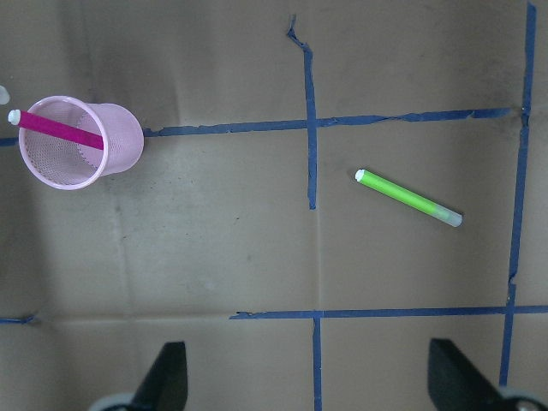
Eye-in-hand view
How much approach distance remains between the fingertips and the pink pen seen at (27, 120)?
About 21.7 centimetres.

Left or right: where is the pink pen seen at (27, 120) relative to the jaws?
Left.

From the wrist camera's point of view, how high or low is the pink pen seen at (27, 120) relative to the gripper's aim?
Up by 11.8 centimetres.

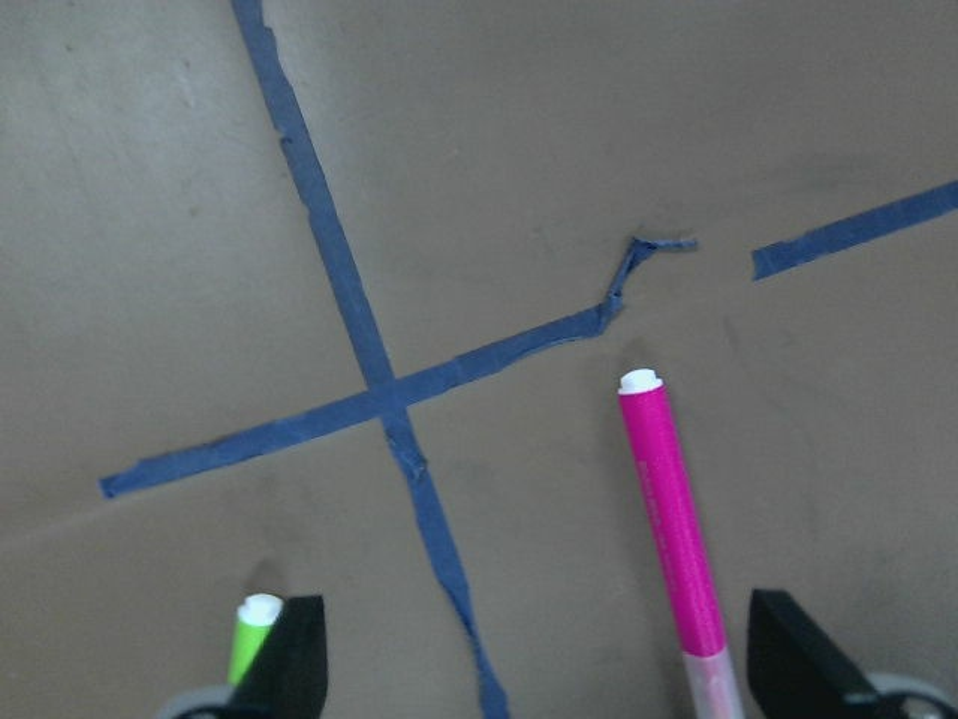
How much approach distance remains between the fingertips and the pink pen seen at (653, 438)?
About 7.5 centimetres.

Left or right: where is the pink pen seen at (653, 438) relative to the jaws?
Right.

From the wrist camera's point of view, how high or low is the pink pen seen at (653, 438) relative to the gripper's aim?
Up by 2.6 centimetres.

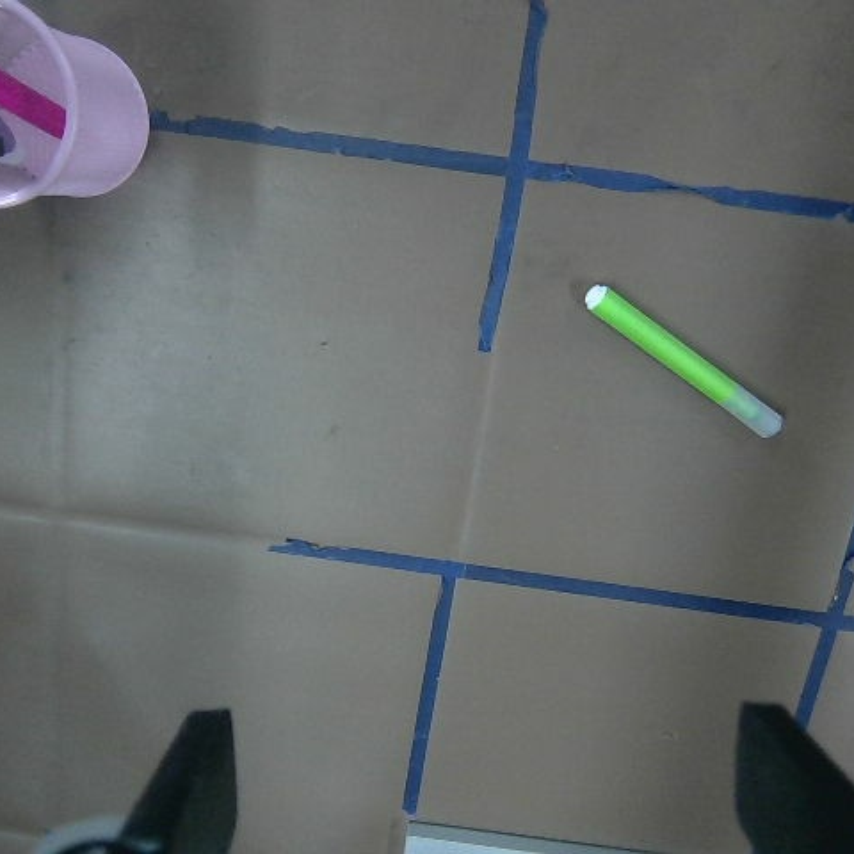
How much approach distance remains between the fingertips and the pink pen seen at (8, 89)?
About 23.6 centimetres.

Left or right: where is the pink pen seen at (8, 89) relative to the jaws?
Left.

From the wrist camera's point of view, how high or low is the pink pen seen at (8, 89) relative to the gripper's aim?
Up by 19.3 centimetres.

